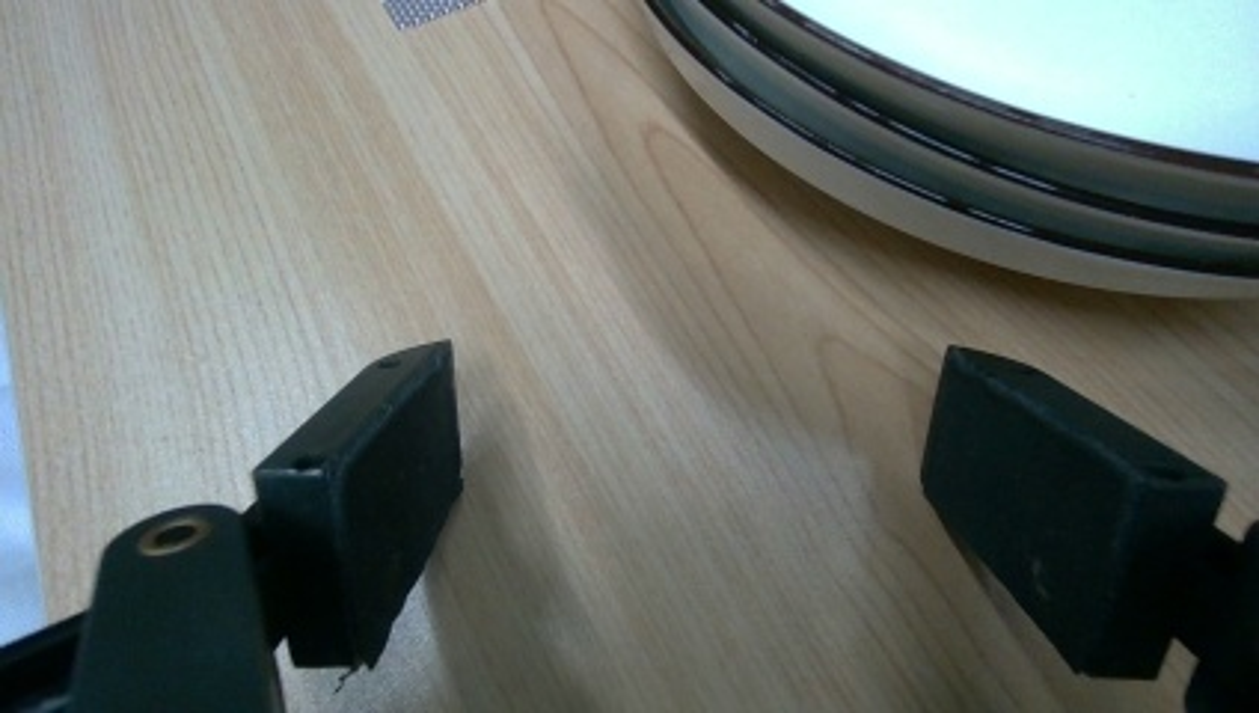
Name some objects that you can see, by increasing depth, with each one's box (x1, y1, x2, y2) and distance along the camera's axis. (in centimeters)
white plate: [671, 0, 1259, 276], 8.8 cm
white plate: [647, 0, 1259, 297], 9.4 cm

